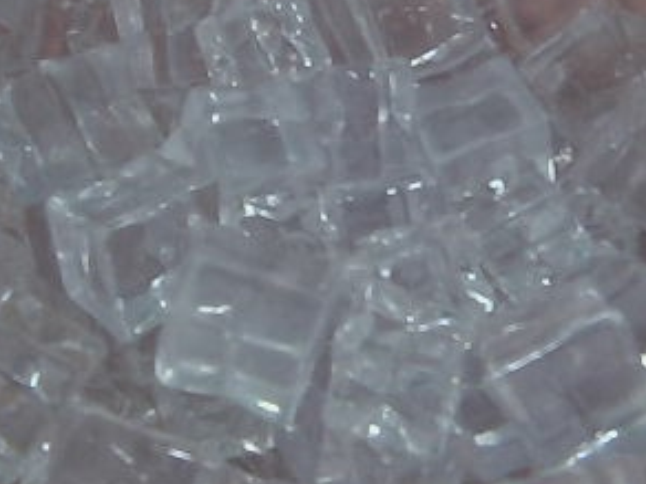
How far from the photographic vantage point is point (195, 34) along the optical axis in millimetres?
210

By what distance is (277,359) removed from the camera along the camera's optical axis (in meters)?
0.17

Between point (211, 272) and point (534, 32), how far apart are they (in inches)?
4.08

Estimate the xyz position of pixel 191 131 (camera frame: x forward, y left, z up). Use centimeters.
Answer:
(19.2, 2.5, 2.1)

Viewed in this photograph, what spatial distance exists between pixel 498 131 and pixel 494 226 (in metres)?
0.02

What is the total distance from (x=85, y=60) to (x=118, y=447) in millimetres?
77

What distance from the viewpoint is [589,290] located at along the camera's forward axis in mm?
174

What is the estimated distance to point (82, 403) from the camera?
0.15 metres

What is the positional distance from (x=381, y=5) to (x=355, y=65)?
0.66 inches

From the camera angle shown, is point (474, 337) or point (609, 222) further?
point (609, 222)

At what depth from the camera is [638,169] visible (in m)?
0.20

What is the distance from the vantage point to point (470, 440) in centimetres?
16.2

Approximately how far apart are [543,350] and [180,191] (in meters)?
0.07

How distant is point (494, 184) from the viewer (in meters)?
0.20

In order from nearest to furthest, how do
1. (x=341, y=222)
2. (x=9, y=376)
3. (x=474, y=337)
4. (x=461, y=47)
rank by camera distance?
(x=9, y=376)
(x=474, y=337)
(x=341, y=222)
(x=461, y=47)

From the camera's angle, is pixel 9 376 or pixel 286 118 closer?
pixel 9 376

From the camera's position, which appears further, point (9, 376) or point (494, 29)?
point (494, 29)

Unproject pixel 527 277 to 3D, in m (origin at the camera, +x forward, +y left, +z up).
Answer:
(0.183, -0.036, -0.006)

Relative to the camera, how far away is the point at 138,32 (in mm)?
210

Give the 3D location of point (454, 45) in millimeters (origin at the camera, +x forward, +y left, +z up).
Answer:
(215, -28, 42)

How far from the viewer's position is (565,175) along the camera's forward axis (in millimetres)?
203

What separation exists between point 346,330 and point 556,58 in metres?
0.08

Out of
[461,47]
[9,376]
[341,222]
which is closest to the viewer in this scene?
[9,376]
